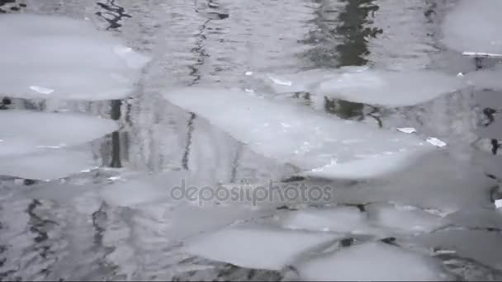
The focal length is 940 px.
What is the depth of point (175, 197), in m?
5.080
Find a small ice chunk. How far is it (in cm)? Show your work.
Pixel: (255, 246)
Edge pixels: (184, 249), (338, 237)
Span in pixels = √((338 − 184)² + (249 − 237)²) = 154 px
Physical span ≈ 76.3 cm
Depth = focal length × physical span ÷ span in pixels = 940 × 76.3 ÷ 154 = 465.7 cm
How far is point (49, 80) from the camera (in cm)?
662.1
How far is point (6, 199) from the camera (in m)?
4.985
